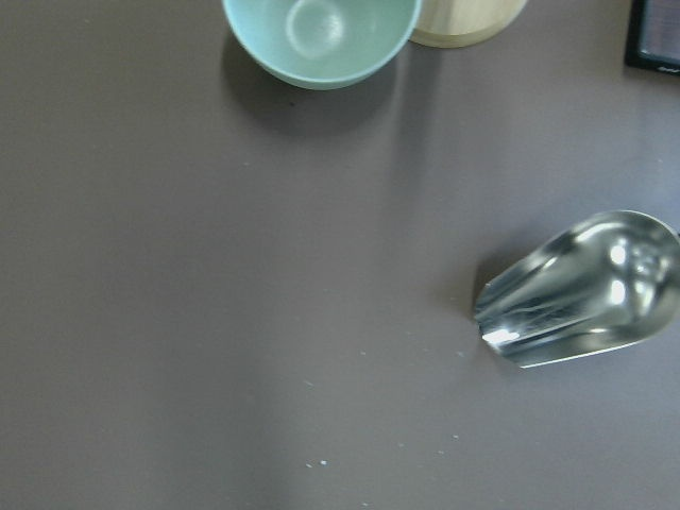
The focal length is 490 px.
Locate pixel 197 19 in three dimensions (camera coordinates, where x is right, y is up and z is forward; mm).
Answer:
(-112, 181, 380)

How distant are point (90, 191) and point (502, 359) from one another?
33.9cm

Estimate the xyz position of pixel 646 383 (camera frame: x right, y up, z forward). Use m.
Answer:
(0.243, -0.103, 0.390)

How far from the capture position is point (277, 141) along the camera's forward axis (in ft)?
1.244

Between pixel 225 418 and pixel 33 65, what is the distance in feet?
0.992

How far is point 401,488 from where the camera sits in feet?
1.222

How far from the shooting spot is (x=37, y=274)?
1.186ft

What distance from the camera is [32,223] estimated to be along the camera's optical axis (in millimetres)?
363

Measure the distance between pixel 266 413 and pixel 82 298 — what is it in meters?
0.161

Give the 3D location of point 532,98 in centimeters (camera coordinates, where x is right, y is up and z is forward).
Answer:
(15.4, 12.5, 39.5)

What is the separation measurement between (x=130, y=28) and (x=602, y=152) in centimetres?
38.5

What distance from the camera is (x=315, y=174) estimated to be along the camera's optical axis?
1.246 ft

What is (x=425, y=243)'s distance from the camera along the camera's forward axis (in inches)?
15.08

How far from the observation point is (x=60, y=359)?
1.180 ft

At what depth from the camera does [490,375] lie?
38.2 cm

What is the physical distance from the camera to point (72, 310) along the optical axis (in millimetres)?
362

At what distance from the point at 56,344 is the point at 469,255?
317 millimetres

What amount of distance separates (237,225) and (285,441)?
16.6 centimetres
